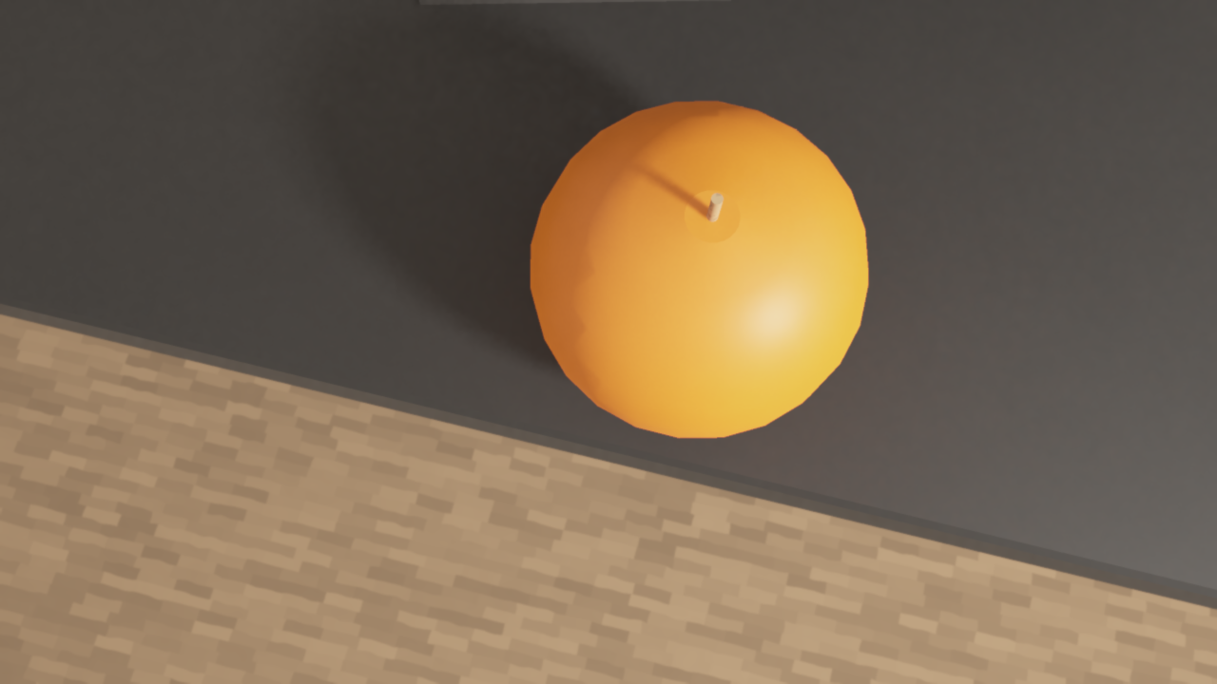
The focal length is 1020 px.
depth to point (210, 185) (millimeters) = 304
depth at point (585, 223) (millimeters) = 227
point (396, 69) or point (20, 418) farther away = point (20, 418)
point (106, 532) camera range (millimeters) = 1212
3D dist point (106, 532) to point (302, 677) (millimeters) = 297
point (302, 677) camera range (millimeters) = 1174
